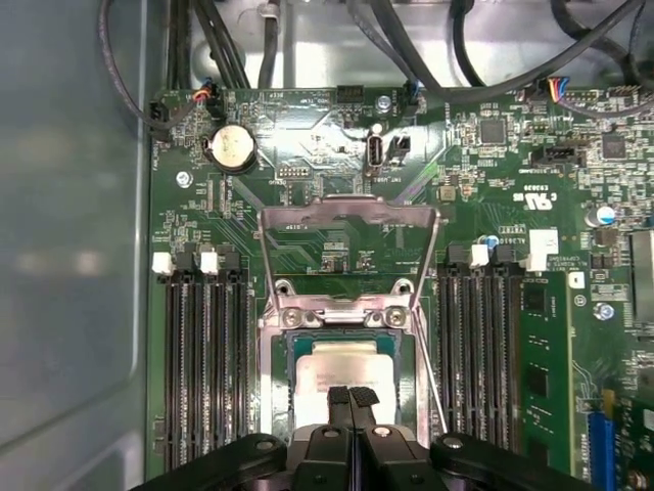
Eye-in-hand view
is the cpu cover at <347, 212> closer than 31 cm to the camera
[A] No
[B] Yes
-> B
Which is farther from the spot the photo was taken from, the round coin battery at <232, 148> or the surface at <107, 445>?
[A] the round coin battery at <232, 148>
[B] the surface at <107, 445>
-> A
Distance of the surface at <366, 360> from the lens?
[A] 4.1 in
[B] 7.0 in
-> B
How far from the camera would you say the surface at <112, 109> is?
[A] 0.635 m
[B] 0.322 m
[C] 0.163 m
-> C
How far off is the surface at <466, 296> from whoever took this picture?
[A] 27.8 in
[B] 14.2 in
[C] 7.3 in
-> C
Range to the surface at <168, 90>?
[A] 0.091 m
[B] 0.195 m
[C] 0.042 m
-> B
